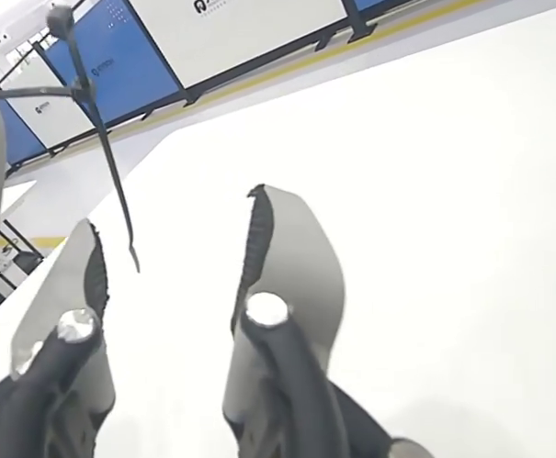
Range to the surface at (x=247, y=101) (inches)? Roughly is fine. 95in
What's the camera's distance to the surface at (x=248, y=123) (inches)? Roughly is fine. 22in
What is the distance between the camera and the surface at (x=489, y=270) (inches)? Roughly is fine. 10in
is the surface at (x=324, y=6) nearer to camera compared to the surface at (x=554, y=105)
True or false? false
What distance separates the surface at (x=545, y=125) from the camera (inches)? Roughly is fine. 12in
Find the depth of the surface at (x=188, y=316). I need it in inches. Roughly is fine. 12in
